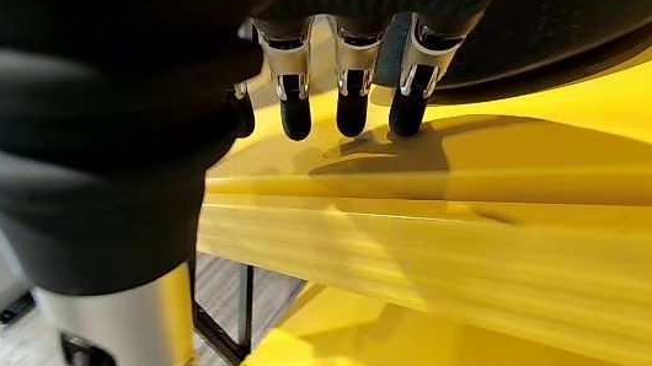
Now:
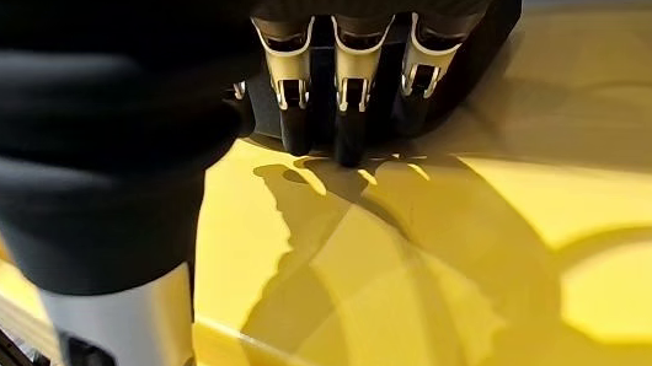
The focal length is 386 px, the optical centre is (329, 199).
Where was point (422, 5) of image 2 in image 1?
on the gripper
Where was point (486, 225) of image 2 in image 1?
out of view
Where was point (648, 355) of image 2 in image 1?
out of view
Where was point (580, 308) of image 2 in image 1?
out of view
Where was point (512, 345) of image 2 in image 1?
out of view
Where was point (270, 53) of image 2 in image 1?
on the gripper
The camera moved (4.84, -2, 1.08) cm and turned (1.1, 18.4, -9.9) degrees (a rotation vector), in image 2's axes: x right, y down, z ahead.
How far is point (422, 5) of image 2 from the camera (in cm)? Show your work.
Match in image 1: it moves with the camera, so can't triangulate
Depth by eye ~ 8.1 cm
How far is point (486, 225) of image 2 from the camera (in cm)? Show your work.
Match in image 1: out of view, so can't triangulate
Depth by eye ~ 13.9 cm
